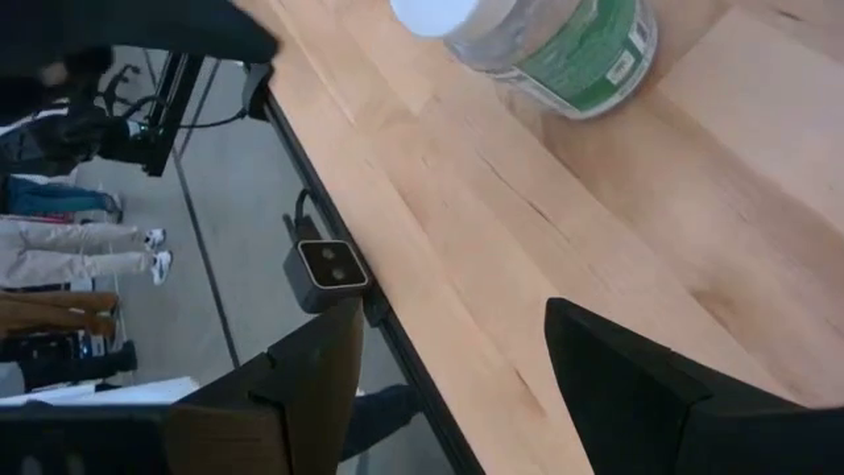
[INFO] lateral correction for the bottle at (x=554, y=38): Right: 3.6 centimetres
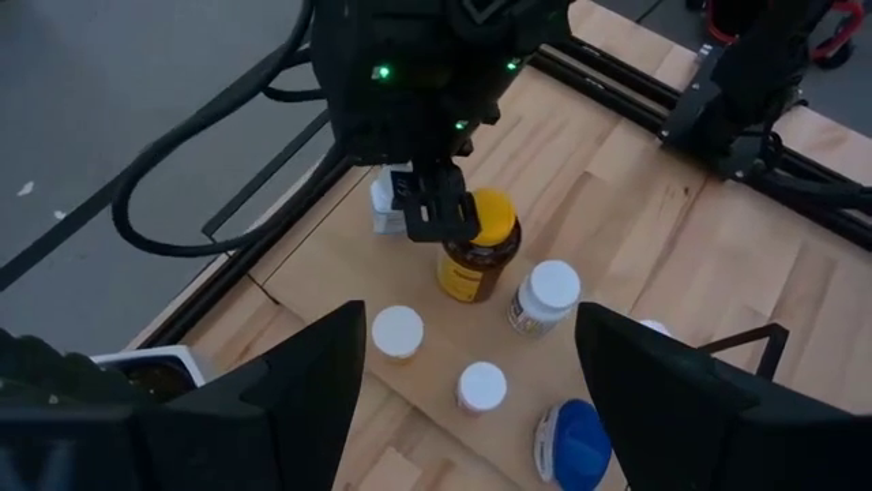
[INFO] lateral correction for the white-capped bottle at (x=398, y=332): Left: 4.6 centimetres
